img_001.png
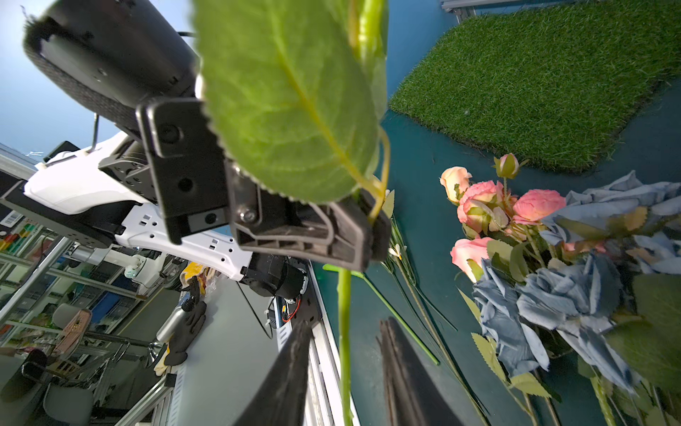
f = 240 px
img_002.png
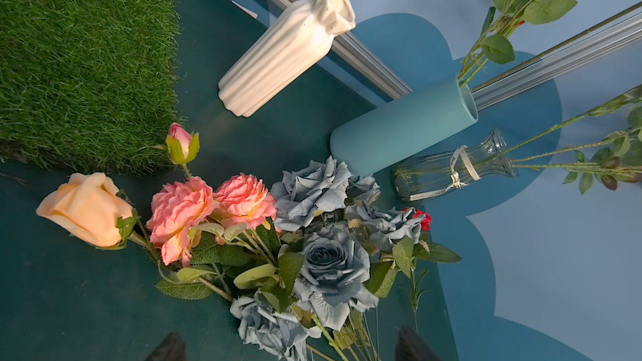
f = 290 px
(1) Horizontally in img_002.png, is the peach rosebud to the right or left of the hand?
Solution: left
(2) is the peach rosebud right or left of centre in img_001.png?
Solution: right
